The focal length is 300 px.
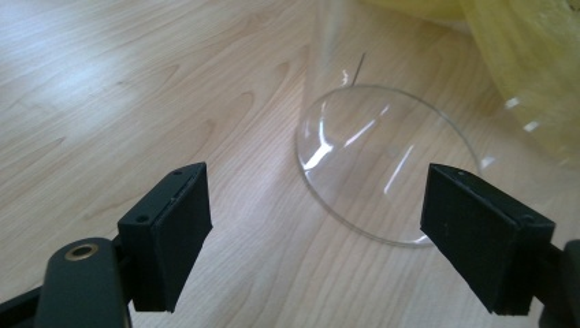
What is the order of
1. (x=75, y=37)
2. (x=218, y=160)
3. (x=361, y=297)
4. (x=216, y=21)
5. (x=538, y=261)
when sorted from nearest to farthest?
(x=538, y=261)
(x=361, y=297)
(x=218, y=160)
(x=75, y=37)
(x=216, y=21)

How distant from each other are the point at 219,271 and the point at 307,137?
109 millimetres

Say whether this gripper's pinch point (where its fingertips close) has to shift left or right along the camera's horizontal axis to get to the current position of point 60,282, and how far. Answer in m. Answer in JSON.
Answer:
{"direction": "left", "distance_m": 0.051}

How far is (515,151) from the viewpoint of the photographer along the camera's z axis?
24.2 centimetres

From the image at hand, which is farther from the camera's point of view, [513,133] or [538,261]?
[513,133]

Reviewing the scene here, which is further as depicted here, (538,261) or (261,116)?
(261,116)

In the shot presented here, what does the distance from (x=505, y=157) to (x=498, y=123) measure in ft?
0.125

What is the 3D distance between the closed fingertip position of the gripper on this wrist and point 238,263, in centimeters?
7.9

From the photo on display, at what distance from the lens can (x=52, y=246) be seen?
0.155 meters

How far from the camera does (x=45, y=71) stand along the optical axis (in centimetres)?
21.9

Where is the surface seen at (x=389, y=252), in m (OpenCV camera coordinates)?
(0.060, 0.053, 0.180)

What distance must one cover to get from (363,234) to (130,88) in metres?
0.197

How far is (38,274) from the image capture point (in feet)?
0.485

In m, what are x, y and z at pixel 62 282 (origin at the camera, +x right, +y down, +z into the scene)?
(-0.041, 0.021, 0.053)

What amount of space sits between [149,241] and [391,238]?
156mm

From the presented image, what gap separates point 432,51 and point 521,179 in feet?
0.503

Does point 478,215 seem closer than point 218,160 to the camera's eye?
Yes

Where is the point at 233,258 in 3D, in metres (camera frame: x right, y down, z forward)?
(-0.032, 0.053, 0.165)

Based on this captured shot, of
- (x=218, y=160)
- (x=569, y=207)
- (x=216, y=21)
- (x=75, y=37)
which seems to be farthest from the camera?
(x=216, y=21)

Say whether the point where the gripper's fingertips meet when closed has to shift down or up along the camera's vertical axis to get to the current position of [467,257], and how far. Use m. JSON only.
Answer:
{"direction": "down", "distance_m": 0.017}

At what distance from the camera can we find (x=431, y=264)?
0.588ft

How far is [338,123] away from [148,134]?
0.137 m

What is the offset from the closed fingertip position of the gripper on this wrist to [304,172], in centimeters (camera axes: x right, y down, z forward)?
(0.0, -0.2, 8.8)

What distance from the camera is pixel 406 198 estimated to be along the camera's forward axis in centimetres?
20.2

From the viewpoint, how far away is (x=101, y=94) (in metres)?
0.215

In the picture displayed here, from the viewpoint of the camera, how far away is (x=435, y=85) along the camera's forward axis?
0.274 metres

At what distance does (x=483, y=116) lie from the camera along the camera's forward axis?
259 mm
